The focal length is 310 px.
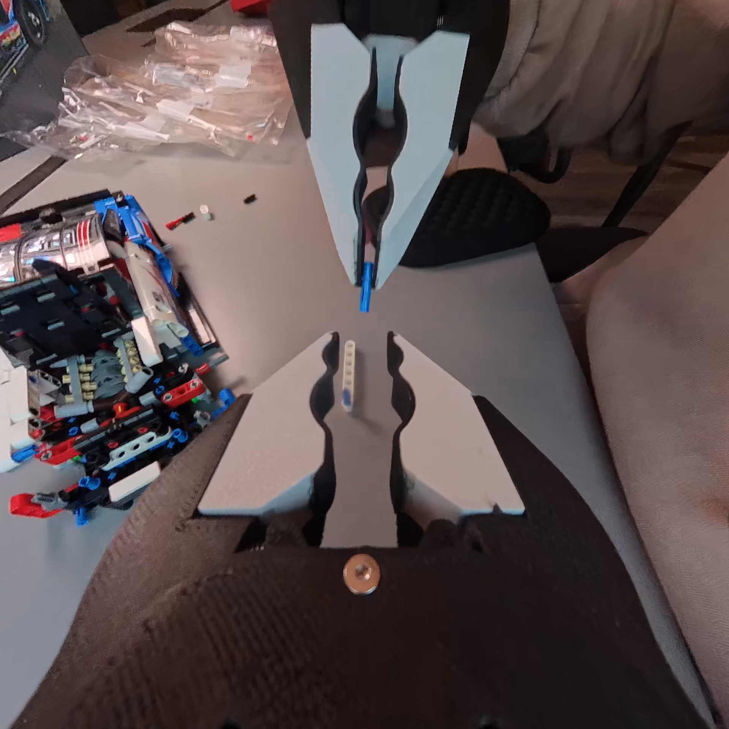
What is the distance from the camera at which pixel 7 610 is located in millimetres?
153

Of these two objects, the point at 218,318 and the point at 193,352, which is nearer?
the point at 193,352

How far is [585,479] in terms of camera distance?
182mm

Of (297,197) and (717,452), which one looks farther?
(297,197)

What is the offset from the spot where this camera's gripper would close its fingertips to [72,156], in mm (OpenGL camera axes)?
(-371, 250, -236)

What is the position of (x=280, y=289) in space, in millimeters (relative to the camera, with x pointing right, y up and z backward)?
(-76, 67, -274)

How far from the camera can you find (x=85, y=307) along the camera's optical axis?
172 millimetres

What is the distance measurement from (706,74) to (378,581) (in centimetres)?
34.1

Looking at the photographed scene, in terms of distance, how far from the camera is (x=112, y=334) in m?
0.186

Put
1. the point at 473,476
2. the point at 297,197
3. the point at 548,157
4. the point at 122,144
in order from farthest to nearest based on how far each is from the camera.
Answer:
the point at 548,157, the point at 122,144, the point at 297,197, the point at 473,476

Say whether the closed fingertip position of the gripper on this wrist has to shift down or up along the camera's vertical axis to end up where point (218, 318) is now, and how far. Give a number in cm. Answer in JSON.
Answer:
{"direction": "up", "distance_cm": 2.4}

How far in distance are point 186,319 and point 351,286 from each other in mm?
137

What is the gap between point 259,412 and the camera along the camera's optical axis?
0.088m

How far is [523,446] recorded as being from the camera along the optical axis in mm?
78

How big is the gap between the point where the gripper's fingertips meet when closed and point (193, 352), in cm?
15.0

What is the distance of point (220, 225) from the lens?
0.329 metres

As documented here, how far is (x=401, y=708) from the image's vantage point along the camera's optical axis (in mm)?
38

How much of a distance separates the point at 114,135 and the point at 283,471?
56.0 centimetres

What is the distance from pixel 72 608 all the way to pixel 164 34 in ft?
2.175

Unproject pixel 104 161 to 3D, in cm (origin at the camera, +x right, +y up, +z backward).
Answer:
(-34.8, 27.1, -41.0)

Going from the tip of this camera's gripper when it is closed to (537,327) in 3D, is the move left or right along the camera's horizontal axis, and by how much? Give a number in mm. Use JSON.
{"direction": "right", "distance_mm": 139}

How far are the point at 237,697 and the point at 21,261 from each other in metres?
0.271

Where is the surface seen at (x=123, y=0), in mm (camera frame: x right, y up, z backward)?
(-1124, 1700, -1427)

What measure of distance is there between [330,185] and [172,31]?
56.0cm

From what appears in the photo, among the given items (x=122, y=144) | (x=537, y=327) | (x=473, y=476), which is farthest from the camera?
(x=122, y=144)

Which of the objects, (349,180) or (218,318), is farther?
(218,318)

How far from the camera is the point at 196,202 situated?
0.354m
